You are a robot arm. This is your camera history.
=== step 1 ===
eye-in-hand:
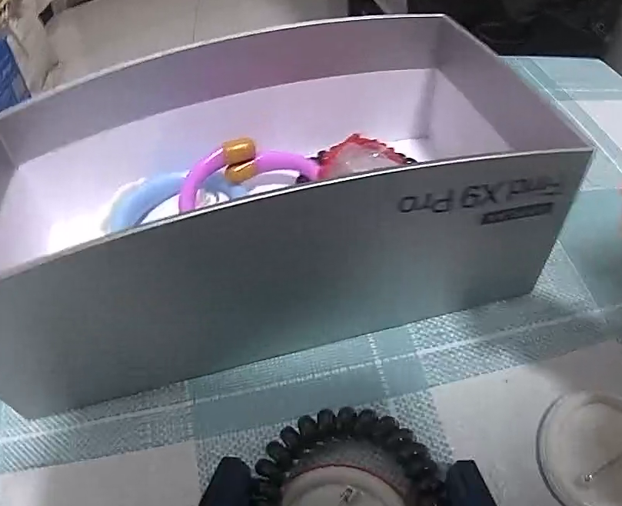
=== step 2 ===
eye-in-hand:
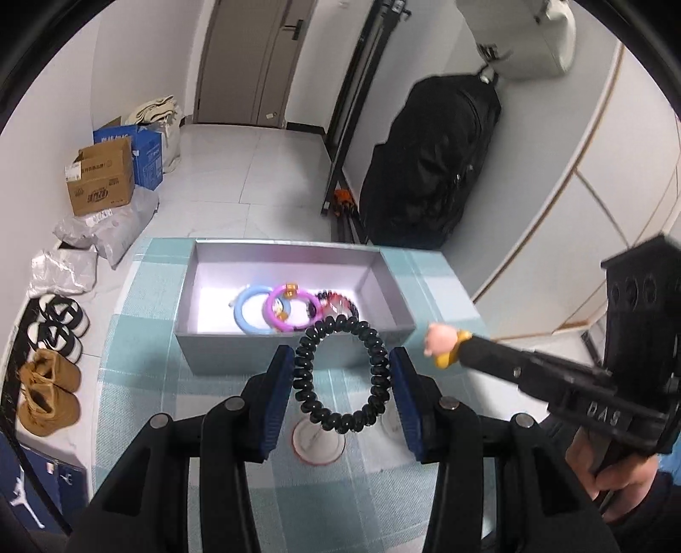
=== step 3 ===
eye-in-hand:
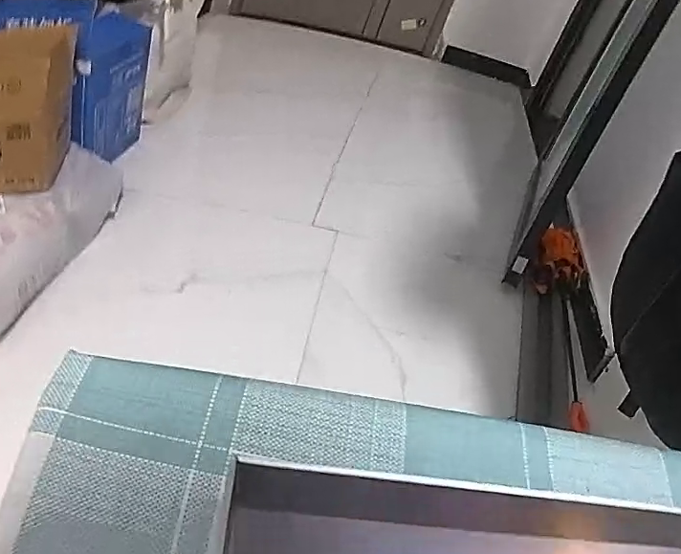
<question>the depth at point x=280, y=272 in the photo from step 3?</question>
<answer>~100.9cm</answer>
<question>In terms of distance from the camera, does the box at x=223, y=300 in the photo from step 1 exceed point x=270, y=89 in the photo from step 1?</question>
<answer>no</answer>
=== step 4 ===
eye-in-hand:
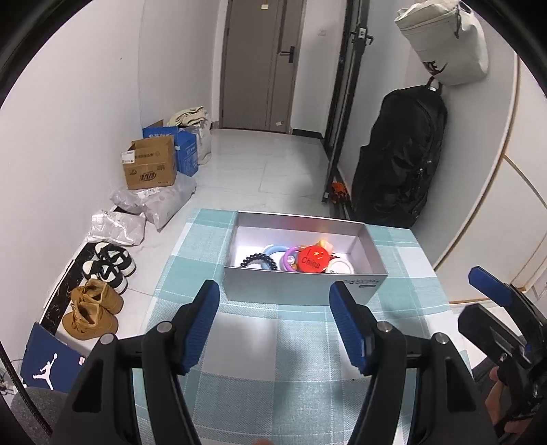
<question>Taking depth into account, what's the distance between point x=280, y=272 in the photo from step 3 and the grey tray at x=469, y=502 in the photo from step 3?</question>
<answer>~86.1cm</answer>
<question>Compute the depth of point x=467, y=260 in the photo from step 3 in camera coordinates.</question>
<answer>~114.7cm</answer>
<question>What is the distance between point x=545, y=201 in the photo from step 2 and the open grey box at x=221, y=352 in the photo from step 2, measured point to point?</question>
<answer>~49.9cm</answer>
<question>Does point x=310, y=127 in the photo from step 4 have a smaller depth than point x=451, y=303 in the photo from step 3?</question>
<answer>no</answer>
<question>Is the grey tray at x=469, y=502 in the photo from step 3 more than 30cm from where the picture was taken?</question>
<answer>no</answer>
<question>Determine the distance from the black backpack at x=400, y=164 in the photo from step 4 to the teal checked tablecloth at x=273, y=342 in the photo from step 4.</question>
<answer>~47.9cm</answer>
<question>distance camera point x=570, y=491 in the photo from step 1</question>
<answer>~10.4cm</answer>
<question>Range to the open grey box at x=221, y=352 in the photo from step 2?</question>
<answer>~16.6cm</answer>
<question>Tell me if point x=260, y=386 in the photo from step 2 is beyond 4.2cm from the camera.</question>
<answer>yes</answer>
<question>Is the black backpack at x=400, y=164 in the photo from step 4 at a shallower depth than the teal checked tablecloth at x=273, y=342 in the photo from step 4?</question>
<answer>no</answer>
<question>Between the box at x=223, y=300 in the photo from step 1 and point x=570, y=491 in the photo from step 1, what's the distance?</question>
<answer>~10.7cm</answer>
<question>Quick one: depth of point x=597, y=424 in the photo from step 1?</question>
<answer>~11.6cm</answer>
